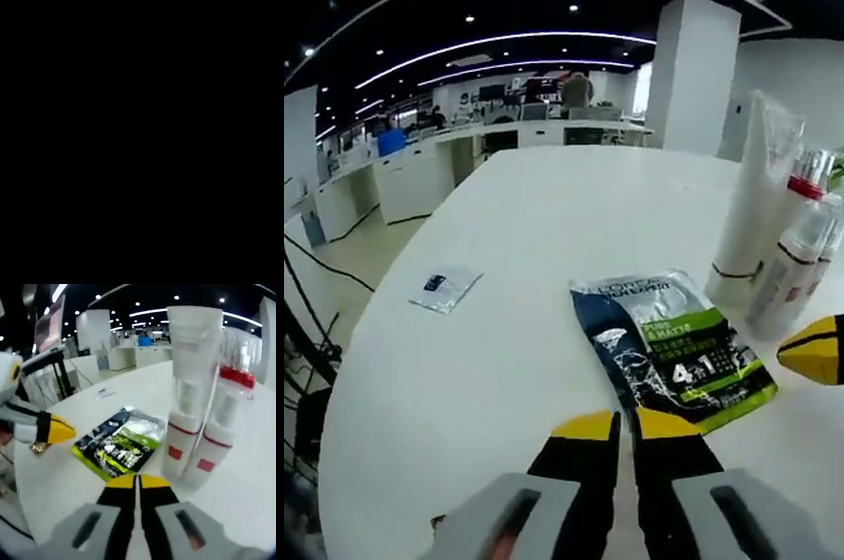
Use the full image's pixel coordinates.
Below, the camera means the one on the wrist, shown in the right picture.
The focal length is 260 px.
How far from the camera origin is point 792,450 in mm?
88

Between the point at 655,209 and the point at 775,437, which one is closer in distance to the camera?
the point at 775,437

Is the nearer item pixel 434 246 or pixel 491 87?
pixel 434 246

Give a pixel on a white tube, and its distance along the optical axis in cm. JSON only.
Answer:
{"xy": [752, 199], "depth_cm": 14.5}

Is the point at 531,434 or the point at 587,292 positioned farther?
the point at 587,292

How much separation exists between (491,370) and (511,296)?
0.08 meters

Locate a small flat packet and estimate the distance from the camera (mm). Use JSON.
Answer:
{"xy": [445, 287], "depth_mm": 243}

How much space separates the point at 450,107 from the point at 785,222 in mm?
5375

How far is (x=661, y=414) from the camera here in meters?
0.09

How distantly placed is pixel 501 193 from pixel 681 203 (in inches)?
12.55

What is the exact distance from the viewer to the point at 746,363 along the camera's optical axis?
14.7 centimetres

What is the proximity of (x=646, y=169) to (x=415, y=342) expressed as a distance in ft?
1.99

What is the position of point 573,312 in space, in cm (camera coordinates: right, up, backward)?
(0.8, -2.6, -20.8)

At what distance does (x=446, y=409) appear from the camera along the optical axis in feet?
0.47

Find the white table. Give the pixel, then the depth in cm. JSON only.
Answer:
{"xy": [523, 225], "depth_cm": 33.7}

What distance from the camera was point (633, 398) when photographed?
0.14 metres

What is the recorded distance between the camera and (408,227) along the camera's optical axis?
7.029 feet

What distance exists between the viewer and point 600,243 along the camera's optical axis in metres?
0.29

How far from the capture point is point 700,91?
1783 mm

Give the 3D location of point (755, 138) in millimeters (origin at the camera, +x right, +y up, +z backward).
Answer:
(121, 99, -121)

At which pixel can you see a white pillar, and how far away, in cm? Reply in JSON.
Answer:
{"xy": [692, 71], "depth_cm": 166.1}
